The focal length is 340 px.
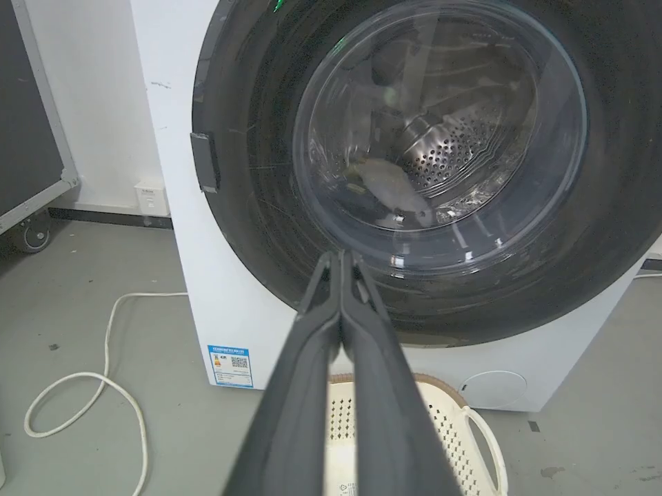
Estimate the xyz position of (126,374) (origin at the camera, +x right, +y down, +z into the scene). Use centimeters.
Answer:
(-40.7, 25.2, 68.2)

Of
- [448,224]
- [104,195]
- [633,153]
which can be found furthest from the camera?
[104,195]

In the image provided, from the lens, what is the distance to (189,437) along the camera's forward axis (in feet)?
1.909

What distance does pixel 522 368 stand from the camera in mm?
535

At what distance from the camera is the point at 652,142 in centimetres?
28.8

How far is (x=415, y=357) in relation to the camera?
0.537 m

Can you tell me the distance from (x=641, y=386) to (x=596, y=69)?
743 mm

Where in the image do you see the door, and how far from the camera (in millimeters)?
[632, 171], 304 millimeters

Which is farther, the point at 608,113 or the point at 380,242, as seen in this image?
the point at 380,242

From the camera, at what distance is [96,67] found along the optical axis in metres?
0.875

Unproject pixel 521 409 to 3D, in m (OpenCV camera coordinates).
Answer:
(0.350, 0.299, 0.604)

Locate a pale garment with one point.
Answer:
(389,189)

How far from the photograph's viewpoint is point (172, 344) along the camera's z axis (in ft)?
2.461

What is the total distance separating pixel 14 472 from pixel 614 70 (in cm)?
95.1

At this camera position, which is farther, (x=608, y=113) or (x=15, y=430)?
(x=15, y=430)

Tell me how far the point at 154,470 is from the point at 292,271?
1.359 feet

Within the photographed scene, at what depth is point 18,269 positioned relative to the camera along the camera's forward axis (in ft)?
3.135

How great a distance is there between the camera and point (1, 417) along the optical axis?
600 millimetres

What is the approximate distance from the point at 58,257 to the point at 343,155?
102.6 centimetres
